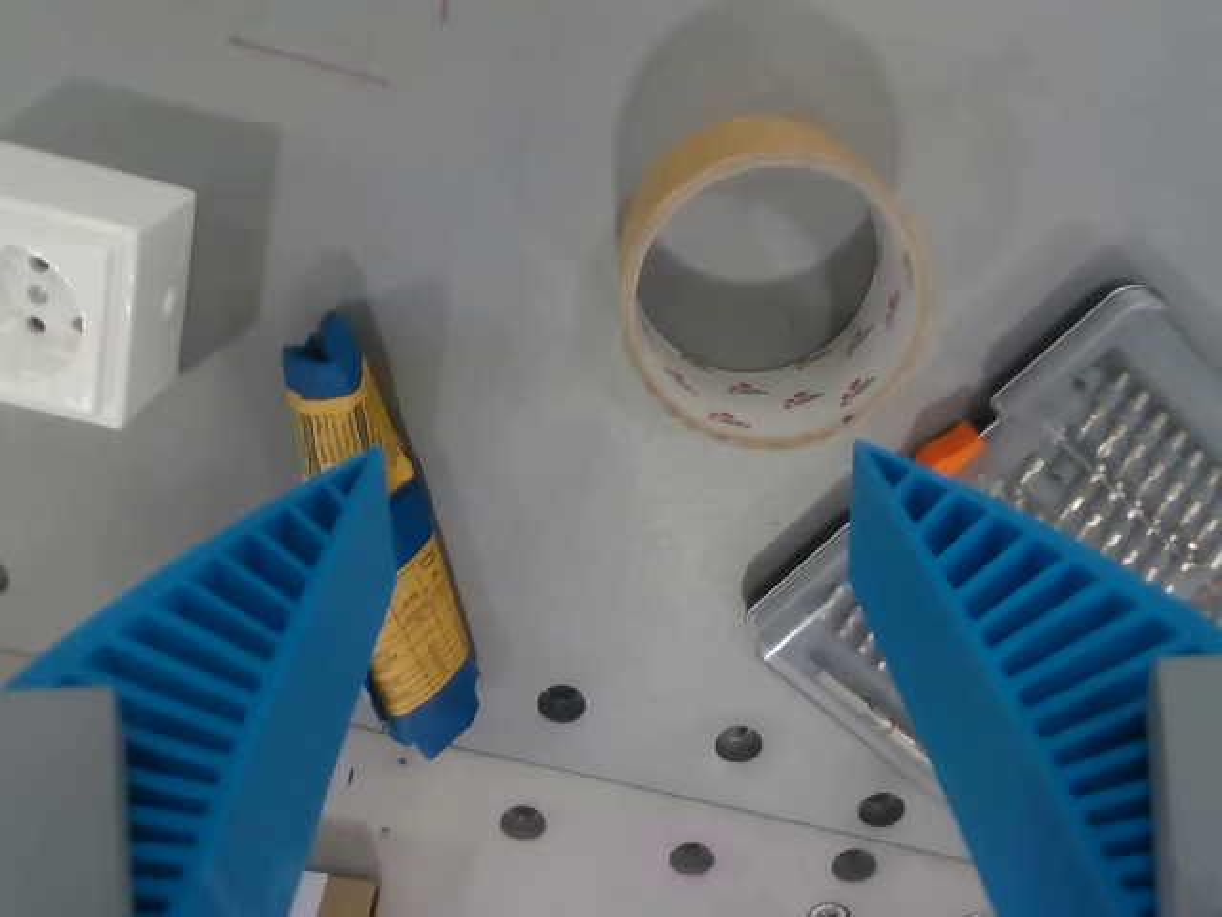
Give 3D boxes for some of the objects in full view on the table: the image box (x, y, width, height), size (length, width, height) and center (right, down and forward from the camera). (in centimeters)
1. tape roll: [621, 117, 313, 332]; [8.3, 8.1, 4.9]; [4.4, -5.3, 33.1] cm
2. blue and yellow package: [283, 313, 196, 445]; [14.8, 3.0, 3.6]; [-7.2, 2.7, 37.7] cm

